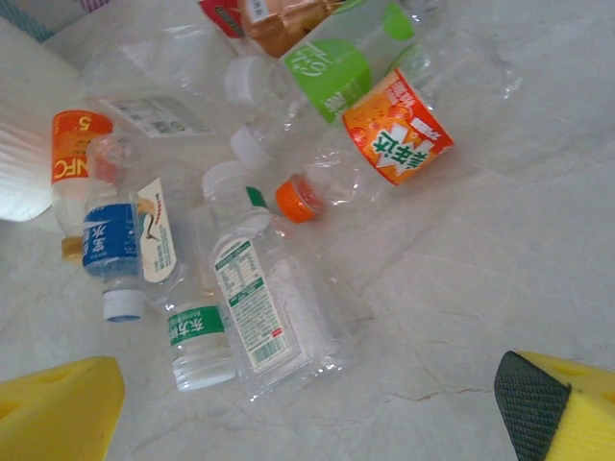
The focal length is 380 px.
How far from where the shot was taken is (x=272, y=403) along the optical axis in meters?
0.257

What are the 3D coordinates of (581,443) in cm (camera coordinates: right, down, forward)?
(4.9, 3.7, 6.6)

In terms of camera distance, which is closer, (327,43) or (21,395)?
(21,395)

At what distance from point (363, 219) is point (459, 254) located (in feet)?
0.216

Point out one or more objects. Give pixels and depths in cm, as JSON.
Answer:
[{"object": "white label", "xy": [259, 316], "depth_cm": 20.8}, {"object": "rounder orange-labelled bottle", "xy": [394, 135], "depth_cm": 20.3}]

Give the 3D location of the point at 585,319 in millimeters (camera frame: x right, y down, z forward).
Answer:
(141, 44, 186)

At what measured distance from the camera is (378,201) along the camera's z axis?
25.5 cm

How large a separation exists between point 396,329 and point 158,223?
6.99 inches

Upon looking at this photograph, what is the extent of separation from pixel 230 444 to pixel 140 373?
0.110 m

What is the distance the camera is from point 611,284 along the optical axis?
0.184 meters

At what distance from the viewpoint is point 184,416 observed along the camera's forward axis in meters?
0.291

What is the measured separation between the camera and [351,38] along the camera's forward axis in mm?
225

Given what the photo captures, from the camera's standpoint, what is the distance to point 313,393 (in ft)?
0.804

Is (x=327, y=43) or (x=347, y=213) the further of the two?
(x=347, y=213)

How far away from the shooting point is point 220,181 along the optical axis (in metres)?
0.271

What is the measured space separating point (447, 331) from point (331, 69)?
0.170 meters

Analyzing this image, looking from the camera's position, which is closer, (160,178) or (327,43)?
(327,43)

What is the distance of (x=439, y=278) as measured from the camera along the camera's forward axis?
8.83 inches
